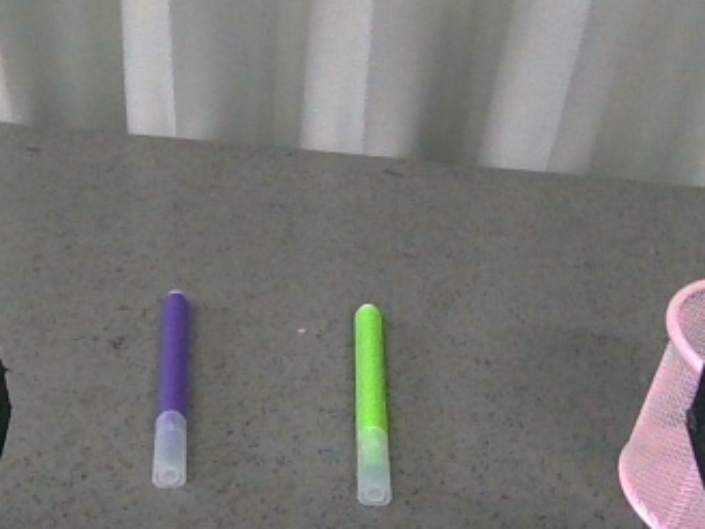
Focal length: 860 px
Out of the spot at pixel x=682, y=367 and the green marker near x=371, y=397, the one further from the camera is the green marker near x=371, y=397.
In terms of distance to the camera, between the spot at pixel x=695, y=41 and the purple pen near x=170, y=384 the larger belongs to the spot at pixel x=695, y=41.
Looking through the camera, the spot at pixel x=526, y=358 is about twenty inches away.
